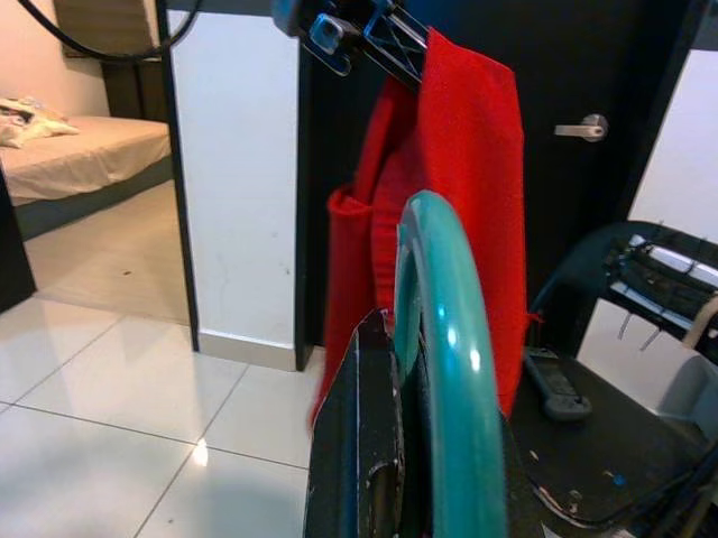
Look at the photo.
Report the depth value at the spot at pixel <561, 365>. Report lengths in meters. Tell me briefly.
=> The spot at pixel <561, 365> is at a depth of 0.96 m.
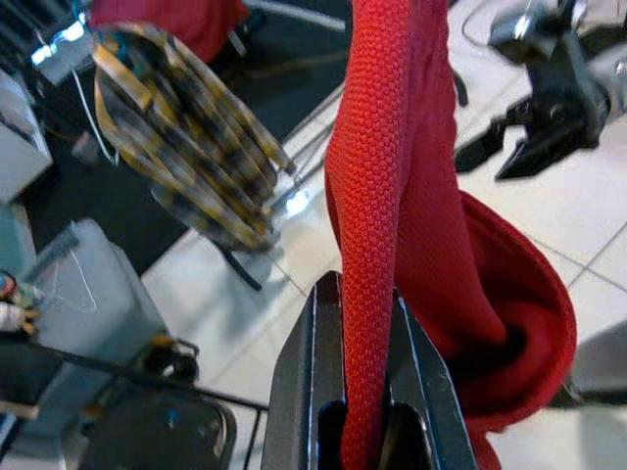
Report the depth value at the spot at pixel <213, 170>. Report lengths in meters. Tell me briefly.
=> The spot at pixel <213, 170> is at a depth of 1.15 m.
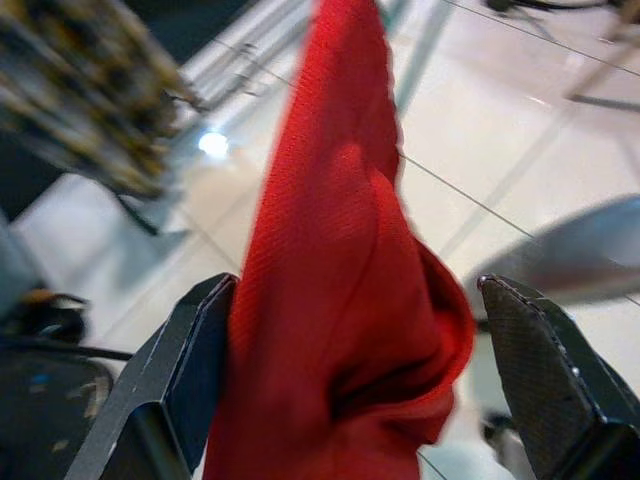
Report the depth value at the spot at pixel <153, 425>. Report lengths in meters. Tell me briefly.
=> The spot at pixel <153, 425> is at a depth of 0.07 m.
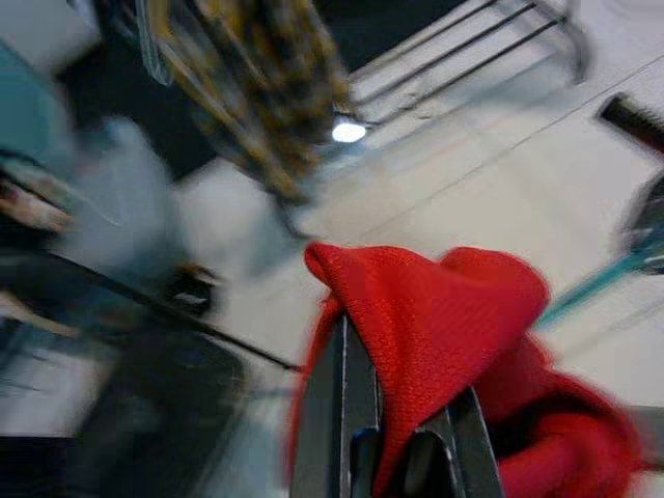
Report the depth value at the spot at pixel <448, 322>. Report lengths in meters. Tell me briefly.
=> The spot at pixel <448, 322> is at a depth of 0.07 m.
